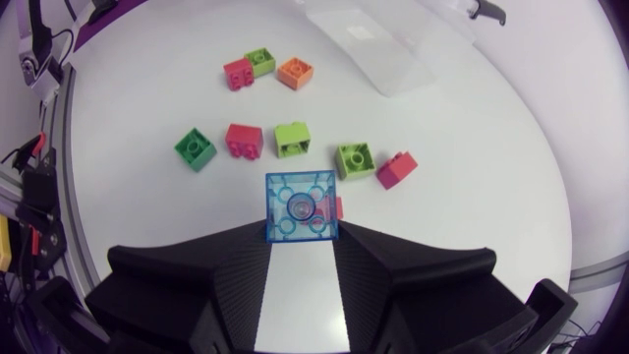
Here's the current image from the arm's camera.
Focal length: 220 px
1. In terms of depth, which comes first from the camera: the surface at <457, 207> or the surface at <247, 9>?
surface at <457, 207>
2. Checking: how far is the red brick @ <395, 169> from my camera right now, in millimeters? Leave out the unit.
202
3. Which is the more faraway one, the surface at <331, 264> or the surface at <322, 98>?
surface at <322, 98>
